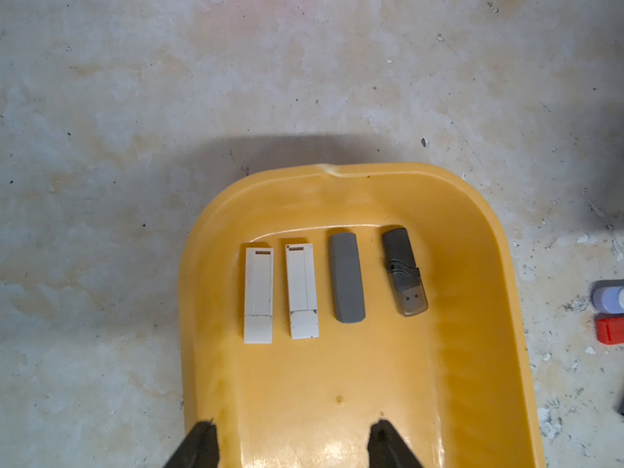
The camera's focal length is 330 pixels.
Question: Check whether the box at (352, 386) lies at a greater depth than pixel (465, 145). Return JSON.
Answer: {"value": false}

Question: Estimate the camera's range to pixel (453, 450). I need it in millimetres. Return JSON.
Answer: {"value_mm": 210}

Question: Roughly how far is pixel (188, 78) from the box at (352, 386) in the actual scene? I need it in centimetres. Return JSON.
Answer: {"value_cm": 22.5}

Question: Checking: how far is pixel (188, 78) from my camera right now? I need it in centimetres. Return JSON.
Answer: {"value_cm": 23.2}

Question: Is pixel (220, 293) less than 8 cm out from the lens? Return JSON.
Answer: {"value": false}

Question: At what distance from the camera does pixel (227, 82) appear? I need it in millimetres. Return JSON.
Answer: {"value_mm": 235}

